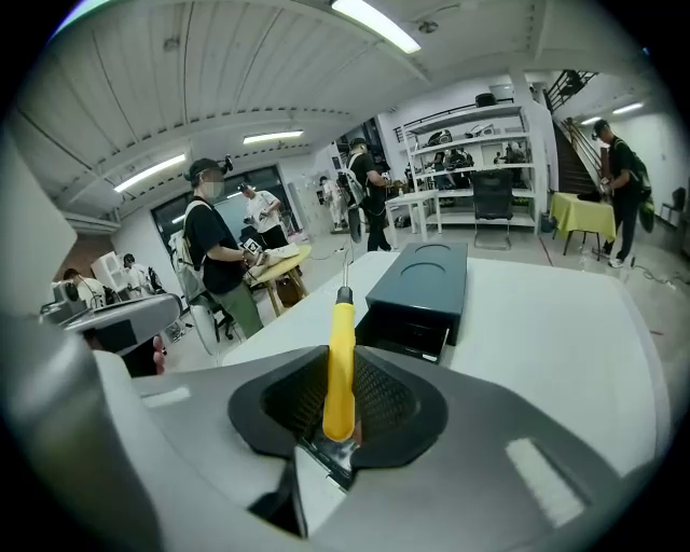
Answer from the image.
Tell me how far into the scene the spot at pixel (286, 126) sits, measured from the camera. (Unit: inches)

About 108.7 inches from the camera.

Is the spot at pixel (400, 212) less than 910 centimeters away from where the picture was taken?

Yes

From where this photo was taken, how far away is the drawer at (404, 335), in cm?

Its depth is about 25.6 centimeters.

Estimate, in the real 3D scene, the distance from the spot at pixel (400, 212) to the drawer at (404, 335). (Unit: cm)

Estimated: 402.9 centimeters.

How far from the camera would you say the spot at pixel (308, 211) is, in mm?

Depth: 4402 millimeters.

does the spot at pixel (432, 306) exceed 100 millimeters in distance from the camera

Yes

